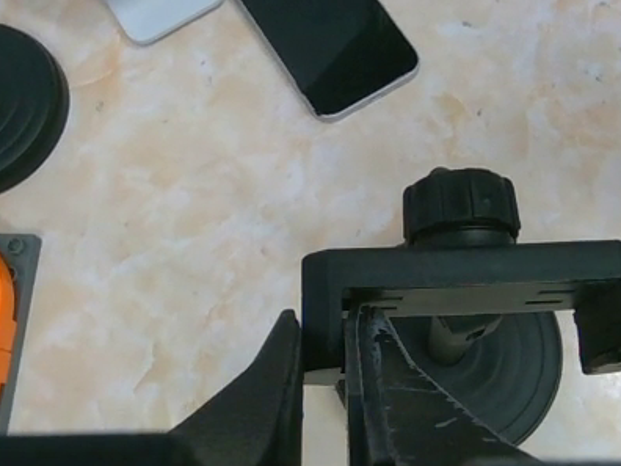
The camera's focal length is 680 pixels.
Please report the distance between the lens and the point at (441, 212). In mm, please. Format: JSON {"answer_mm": 148}
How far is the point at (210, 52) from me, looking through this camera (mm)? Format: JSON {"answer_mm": 411}
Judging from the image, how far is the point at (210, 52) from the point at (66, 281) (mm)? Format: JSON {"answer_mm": 158}
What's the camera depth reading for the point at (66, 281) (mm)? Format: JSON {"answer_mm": 370}
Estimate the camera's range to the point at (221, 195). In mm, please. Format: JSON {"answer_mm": 379}
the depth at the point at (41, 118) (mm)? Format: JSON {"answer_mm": 388}
